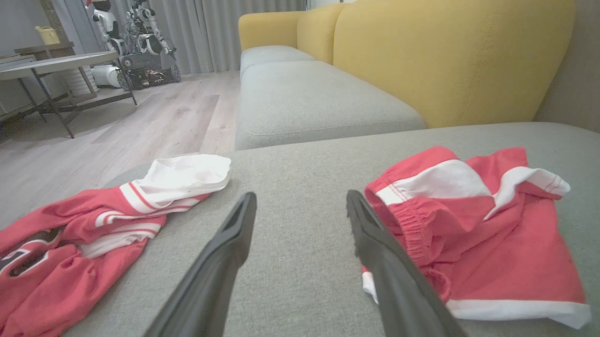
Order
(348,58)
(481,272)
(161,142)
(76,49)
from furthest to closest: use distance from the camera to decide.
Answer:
(76,49) > (161,142) > (348,58) > (481,272)

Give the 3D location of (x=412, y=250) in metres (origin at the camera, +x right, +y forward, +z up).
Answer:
(0.086, 0.173, -0.055)

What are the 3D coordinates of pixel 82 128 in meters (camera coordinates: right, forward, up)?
(-1.618, 1.628, 0.374)

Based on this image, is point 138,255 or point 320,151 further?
point 320,151

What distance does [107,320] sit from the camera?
0.188 m

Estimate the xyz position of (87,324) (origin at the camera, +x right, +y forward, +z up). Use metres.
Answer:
(-0.185, 0.187, -0.127)

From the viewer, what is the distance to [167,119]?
1722 millimetres

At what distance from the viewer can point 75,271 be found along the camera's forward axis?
0.641 feet

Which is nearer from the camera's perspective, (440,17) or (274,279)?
(274,279)

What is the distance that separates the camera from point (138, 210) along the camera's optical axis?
252 mm

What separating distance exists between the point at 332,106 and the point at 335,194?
0.446m

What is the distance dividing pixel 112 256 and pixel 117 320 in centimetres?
6.7

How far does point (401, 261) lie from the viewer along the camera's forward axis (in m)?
0.067

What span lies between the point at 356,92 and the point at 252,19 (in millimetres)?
2310

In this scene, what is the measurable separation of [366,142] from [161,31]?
12.284 feet

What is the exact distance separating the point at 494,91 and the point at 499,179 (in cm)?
46.1

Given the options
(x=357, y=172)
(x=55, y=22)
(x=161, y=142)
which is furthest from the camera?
(x=55, y=22)

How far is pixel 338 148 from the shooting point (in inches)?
16.84

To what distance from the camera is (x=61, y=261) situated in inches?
7.69

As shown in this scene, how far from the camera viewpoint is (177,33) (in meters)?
3.032

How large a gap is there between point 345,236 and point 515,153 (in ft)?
0.819

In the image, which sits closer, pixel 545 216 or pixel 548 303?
pixel 548 303

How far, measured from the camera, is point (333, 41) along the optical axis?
149.0 centimetres
